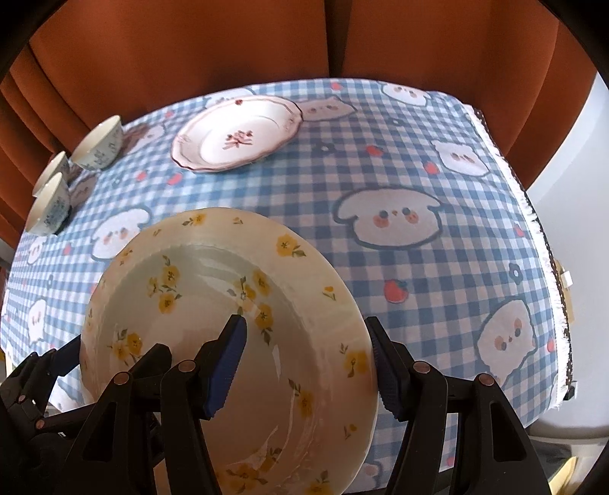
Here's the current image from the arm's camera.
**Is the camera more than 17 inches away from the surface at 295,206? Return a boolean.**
False

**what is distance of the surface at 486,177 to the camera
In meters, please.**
The surface at 486,177 sits about 0.253 meters away.

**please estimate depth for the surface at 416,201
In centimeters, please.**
Somewhere near 23.4 centimeters.

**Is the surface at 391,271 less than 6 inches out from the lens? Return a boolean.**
False

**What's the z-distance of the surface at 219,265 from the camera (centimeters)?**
That's 12.6 centimeters.

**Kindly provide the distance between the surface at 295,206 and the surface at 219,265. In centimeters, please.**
Best guess: 13.0 centimeters.

